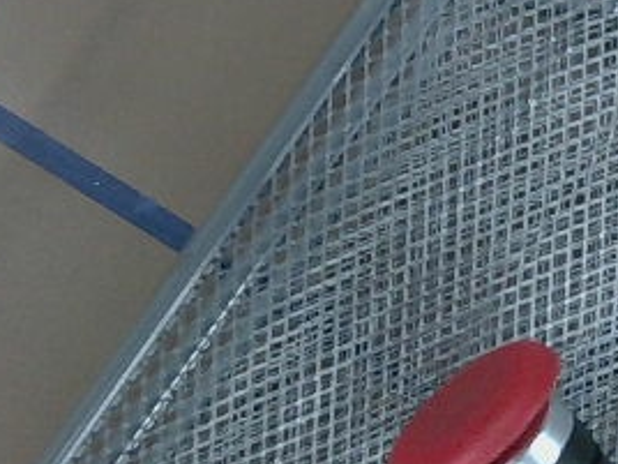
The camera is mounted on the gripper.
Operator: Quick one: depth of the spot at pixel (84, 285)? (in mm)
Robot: 359 millimetres.
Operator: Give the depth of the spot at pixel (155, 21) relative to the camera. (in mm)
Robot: 356 millimetres.
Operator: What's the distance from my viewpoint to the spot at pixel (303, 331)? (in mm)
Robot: 319 millimetres.
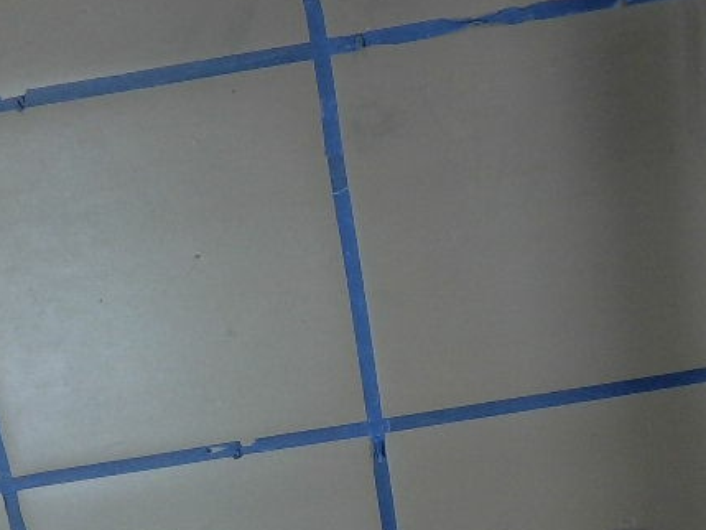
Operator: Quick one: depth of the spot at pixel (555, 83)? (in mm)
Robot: 464 millimetres.
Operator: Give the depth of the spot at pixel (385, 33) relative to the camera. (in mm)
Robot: 452 millimetres.
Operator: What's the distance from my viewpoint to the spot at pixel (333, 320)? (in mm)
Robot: 484 millimetres.
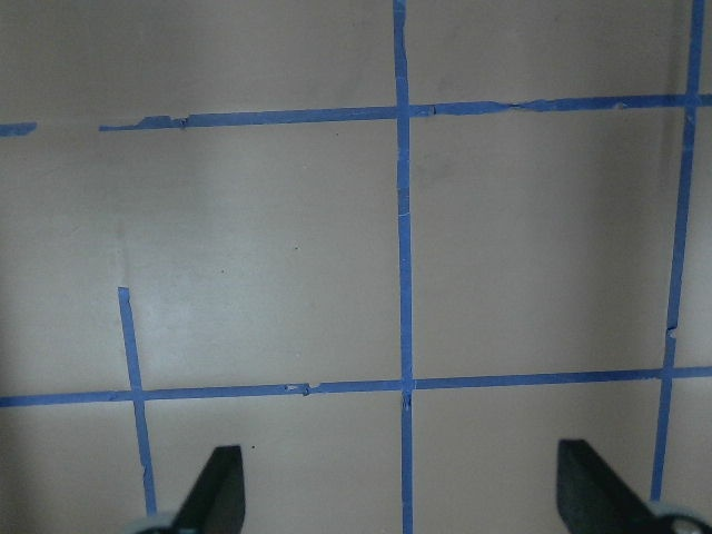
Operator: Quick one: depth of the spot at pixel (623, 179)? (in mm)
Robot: 437 millimetres.
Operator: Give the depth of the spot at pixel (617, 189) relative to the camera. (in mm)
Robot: 438 millimetres.
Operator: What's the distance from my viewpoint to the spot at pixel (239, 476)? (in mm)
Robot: 141 millimetres.
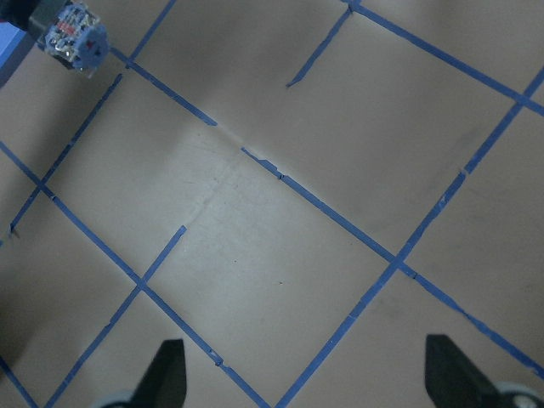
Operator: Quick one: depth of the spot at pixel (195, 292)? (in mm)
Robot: 533 millimetres.
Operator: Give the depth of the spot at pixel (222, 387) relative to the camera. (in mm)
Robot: 507 millimetres.
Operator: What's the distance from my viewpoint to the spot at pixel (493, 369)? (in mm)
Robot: 432 millimetres.
